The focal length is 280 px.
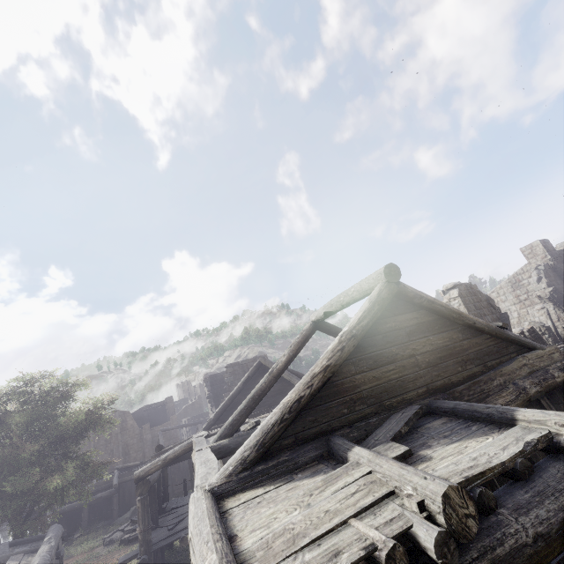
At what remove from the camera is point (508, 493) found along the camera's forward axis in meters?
3.08

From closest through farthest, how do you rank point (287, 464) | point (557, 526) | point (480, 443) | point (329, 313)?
point (557, 526)
point (480, 443)
point (287, 464)
point (329, 313)

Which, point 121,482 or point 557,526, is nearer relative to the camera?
point 557,526

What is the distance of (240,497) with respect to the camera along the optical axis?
3893 mm

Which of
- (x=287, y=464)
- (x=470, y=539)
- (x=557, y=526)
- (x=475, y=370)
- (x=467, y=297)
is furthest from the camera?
(x=467, y=297)

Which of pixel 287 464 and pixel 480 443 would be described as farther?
pixel 287 464

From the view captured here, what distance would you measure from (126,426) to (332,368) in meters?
63.0

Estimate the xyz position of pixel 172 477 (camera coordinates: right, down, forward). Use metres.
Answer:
(-11.67, 20.77, 30.00)

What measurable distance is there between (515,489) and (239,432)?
934cm

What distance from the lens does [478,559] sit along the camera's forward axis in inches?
99.6

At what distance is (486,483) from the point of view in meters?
4.82

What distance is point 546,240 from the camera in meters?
20.3

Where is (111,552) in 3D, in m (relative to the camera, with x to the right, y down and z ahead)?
(-11.11, 17.66, 18.38)

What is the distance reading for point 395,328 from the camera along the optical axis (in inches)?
239

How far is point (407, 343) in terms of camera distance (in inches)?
237

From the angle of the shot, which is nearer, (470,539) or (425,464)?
(470,539)

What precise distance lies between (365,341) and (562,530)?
3371 mm

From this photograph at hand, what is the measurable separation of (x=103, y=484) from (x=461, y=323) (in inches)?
1397

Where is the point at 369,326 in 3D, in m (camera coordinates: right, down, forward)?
(1.78, 0.90, 5.71)

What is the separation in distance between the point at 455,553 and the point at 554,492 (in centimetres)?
157

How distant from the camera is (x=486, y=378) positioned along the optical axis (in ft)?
20.5

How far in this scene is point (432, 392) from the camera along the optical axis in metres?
5.81

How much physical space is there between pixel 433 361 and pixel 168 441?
2462 inches
